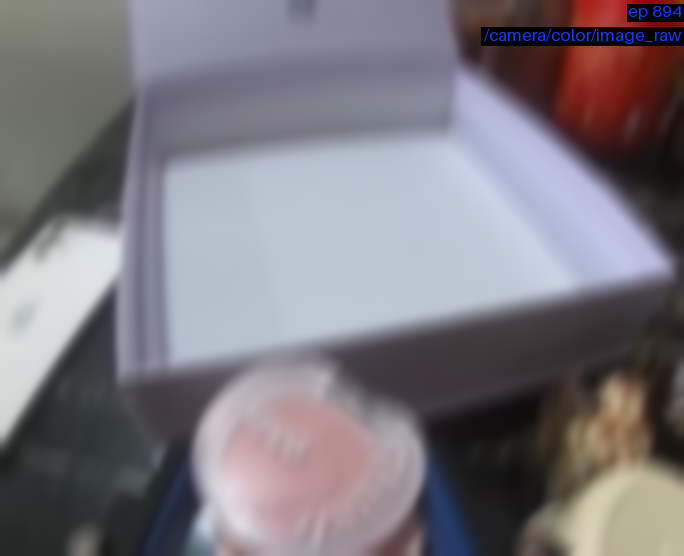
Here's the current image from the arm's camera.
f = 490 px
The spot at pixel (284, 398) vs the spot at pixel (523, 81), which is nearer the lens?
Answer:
spot at pixel (284, 398)
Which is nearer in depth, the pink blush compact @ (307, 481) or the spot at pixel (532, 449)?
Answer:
pink blush compact @ (307, 481)
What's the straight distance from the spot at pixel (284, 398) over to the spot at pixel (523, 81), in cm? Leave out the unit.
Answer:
37.8
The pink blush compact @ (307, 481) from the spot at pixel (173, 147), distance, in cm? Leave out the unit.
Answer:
26.6
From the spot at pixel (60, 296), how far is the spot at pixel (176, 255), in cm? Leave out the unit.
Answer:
6.5
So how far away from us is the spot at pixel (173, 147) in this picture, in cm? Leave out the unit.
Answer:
30.6
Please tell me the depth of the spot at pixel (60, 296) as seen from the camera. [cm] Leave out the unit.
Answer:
21.3
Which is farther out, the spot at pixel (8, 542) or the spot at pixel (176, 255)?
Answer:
spot at pixel (176, 255)
